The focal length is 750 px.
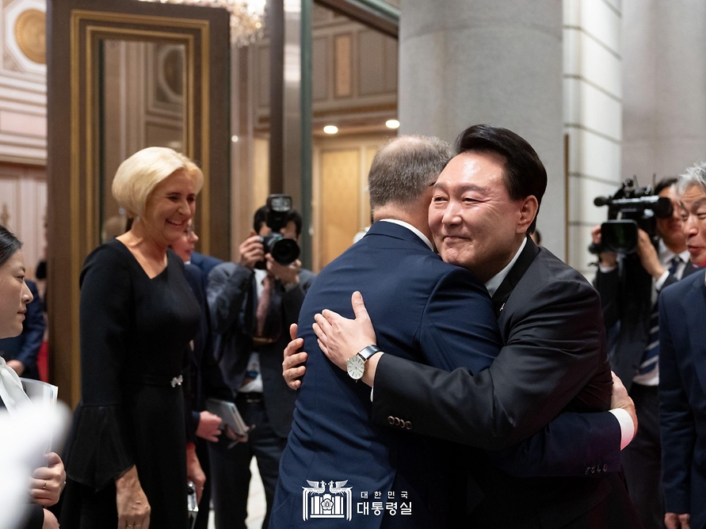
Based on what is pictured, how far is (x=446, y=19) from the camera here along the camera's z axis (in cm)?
371

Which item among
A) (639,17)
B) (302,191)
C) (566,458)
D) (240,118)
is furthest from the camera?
(240,118)

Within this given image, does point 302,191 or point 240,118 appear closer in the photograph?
point 302,191

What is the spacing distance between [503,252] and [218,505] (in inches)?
84.3

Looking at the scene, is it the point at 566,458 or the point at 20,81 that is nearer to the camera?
the point at 566,458

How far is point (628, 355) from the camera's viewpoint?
3.14 metres

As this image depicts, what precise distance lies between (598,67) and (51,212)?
15.7ft

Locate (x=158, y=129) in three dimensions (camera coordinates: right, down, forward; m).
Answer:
(-1.12, -0.77, 4.28)

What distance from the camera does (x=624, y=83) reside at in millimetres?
7538

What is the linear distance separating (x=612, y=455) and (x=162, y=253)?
4.99 ft

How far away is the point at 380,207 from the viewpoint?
174 cm

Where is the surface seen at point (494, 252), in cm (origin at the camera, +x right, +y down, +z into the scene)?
(31, -3, 162)

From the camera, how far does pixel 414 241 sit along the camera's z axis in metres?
1.64

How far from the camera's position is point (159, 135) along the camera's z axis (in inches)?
168

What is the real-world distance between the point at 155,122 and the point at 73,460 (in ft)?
8.62

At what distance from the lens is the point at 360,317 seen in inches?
60.0

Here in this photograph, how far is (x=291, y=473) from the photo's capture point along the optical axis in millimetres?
1579

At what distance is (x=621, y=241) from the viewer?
3178mm

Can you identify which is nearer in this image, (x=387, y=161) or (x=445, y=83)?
(x=387, y=161)

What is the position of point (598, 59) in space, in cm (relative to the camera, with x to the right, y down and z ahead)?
(216, -180, 654)

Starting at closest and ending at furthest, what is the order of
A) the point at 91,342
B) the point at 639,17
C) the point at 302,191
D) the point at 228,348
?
1. the point at 91,342
2. the point at 228,348
3. the point at 302,191
4. the point at 639,17

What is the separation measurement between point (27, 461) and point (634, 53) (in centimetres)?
727

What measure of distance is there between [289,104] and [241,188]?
15.3ft
